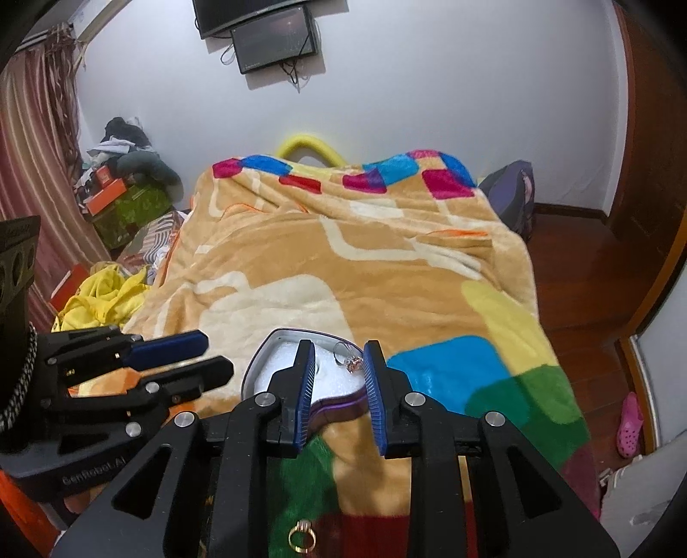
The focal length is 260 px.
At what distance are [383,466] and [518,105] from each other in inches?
62.37

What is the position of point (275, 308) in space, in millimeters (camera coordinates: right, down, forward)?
(-67, 27, 294)

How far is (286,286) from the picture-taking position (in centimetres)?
30.5

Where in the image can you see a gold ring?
(302, 537)

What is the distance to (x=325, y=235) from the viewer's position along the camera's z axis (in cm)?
35.1

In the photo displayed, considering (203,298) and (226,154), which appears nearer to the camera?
(203,298)

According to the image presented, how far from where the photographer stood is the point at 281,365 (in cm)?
21.1

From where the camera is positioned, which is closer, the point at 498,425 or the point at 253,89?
the point at 498,425

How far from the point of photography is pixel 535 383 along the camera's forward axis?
17.2cm

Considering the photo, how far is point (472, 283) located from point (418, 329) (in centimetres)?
10.0

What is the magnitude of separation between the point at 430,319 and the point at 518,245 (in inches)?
11.36

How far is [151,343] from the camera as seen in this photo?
0.13 metres

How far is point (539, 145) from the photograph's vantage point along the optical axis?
1004 mm

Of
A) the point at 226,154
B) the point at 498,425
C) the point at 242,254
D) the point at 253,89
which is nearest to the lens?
the point at 498,425

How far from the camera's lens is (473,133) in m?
1.08

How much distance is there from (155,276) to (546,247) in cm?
172.0

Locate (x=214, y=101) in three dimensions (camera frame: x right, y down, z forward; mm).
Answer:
(-682, -1026, 1116)

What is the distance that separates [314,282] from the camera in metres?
0.30
